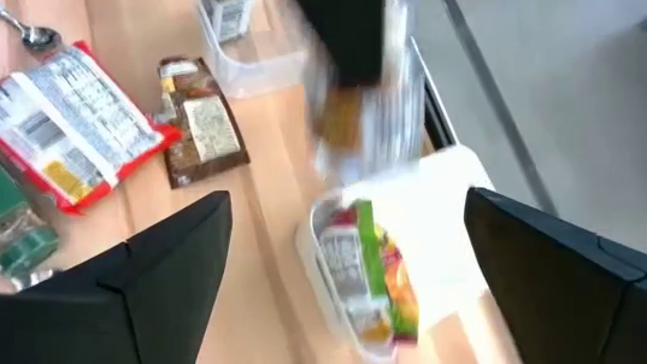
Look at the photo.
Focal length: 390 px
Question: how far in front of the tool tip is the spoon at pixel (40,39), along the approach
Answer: 288 mm

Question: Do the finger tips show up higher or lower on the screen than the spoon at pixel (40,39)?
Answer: lower

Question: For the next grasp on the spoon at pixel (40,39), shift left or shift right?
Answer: left

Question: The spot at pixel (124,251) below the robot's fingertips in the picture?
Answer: yes

